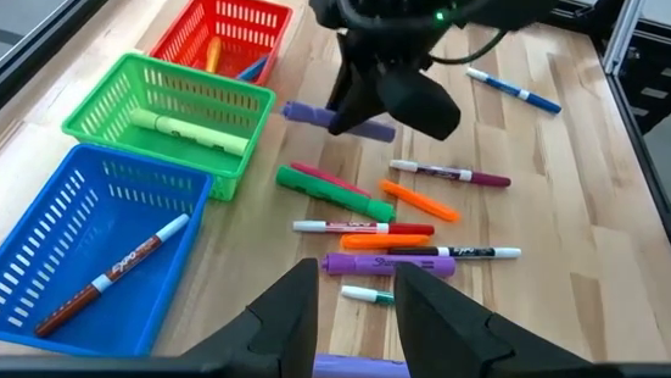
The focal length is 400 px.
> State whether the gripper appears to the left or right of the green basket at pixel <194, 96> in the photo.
Right
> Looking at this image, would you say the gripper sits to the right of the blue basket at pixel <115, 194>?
Yes
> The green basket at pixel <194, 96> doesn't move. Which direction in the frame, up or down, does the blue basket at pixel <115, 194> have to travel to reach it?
Up
